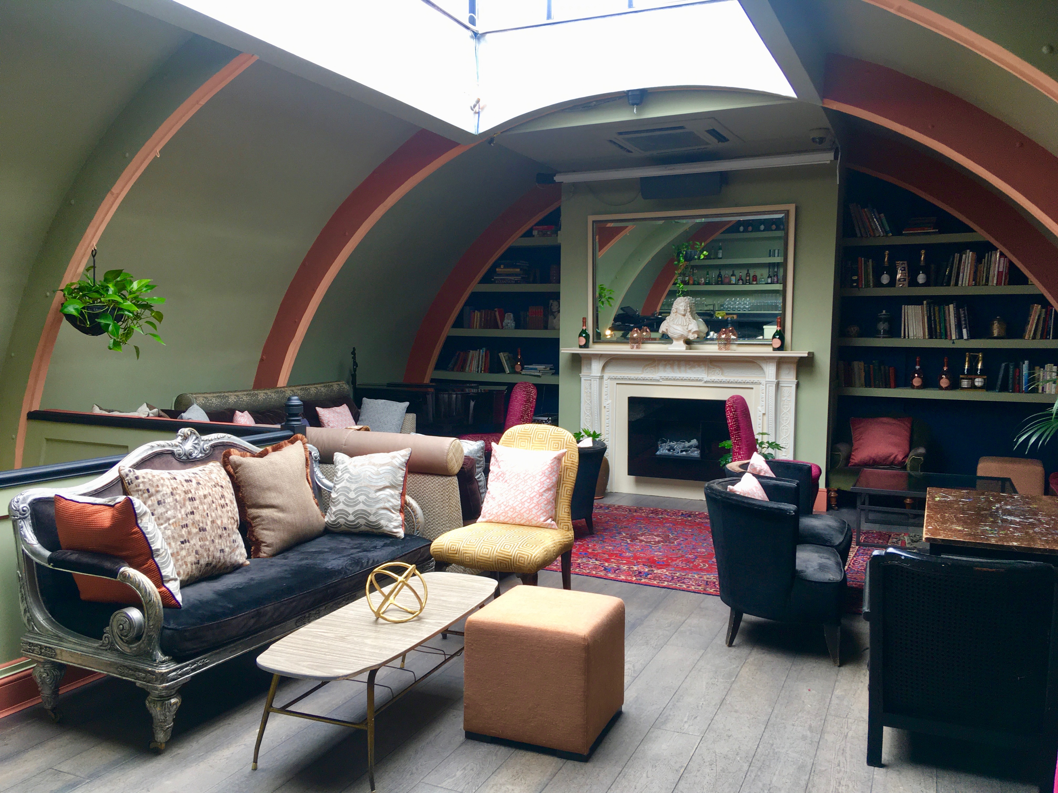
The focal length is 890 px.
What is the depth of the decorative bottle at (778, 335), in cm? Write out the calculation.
Edge pixels: (778, 316), (781, 350)
Actual size ≈ 29.1 cm
Apparent size = √((781 - 778)² + (350 - 316)²) = 34 px
Distance = focal length × actual size / apparent size = 890 × 29.1 / 34 = 761.7 cm
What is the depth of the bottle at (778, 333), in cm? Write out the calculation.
Edge pixels: (778, 316), (778, 351)
Actual size ≈ 28.9 cm
Apparent size = 351 - 316 = 35 px
Distance = focal length × actual size / apparent size = 890 × 28.9 / 35 = 734.9 cm
